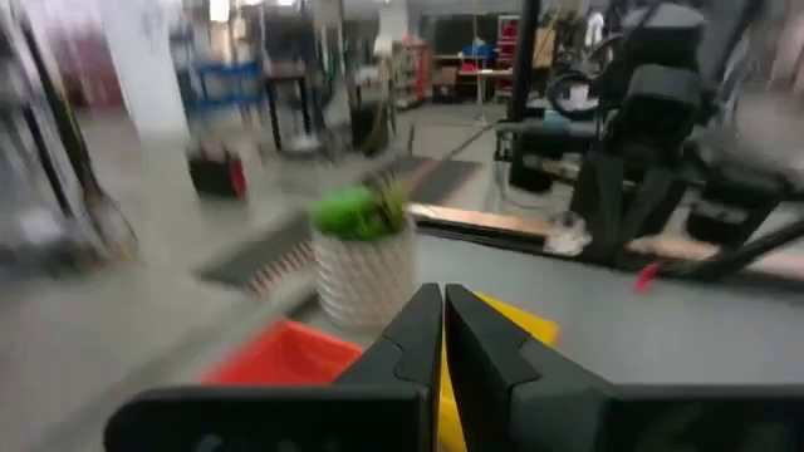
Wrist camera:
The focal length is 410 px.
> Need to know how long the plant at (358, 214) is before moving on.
4.5 in
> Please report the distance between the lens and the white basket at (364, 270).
19.2 in
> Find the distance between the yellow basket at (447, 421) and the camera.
15.0 in
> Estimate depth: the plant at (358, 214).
19.6 in
